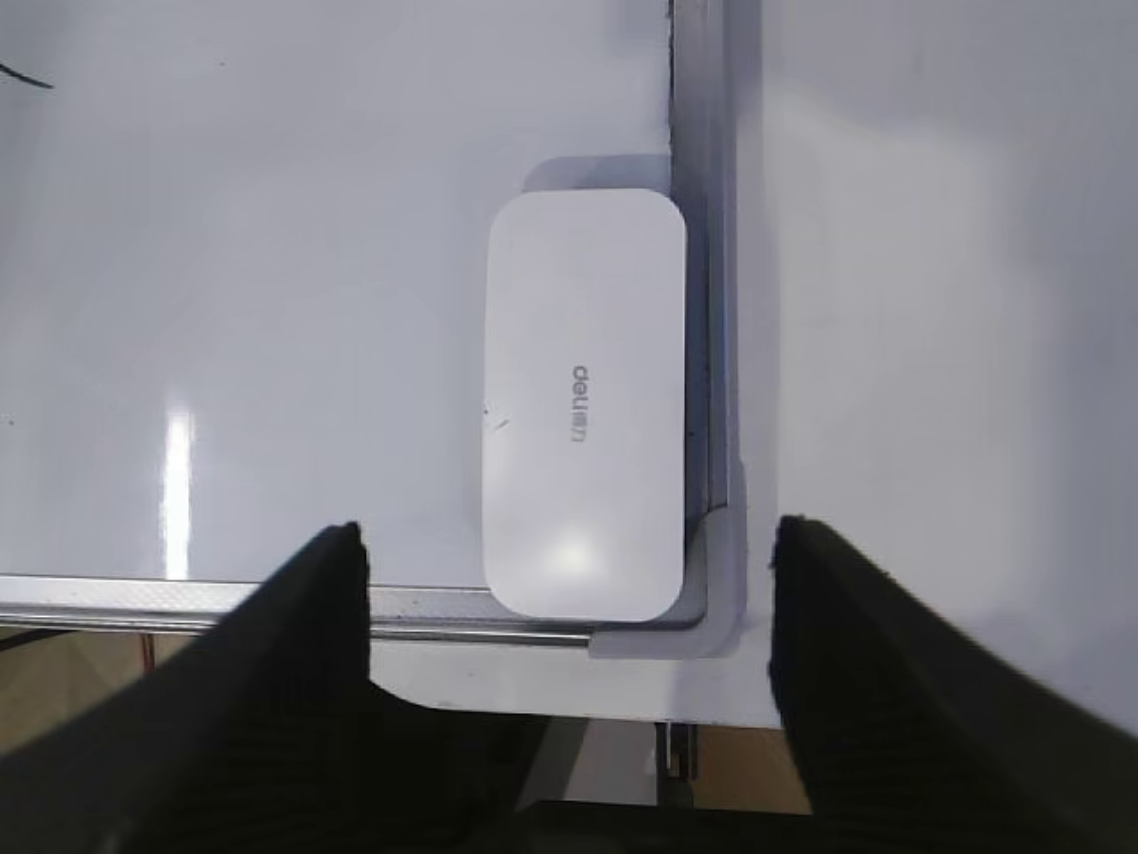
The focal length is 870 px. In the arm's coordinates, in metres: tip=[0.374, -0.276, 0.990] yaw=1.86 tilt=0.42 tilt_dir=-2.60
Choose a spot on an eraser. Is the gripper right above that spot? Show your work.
Eraser: at (585, 401)
Going straight down, the gripper lands at: (607, 472)
Gap right in the picture ≈ -0.006 m
Gap up in the picture ≈ 0.021 m
Picture right, in the arm's axes = (cos(yaw), sin(yaw)) = (cos(1.86), sin(1.86)) = (-0.285, 0.958)
Picture up, in the arm's axes = (-sin(yaw), cos(yaw)) = (-0.958, -0.285)
Move = gap right × picture right + gap up × picture up = -0.006 × (-0.285, 0.958) + 0.021 × (-0.958, -0.285) = (-0.018, -0.012) m
Target = tip + move = (0.374, -0.276) + (-0.018, -0.012) = (0.356, -0.288) m
Length of the move = √((-0.018)² + (-0.012)²) = 0.022 m
Lined up (within 0.02 m)? 0.022 ≥ 0.02, so no
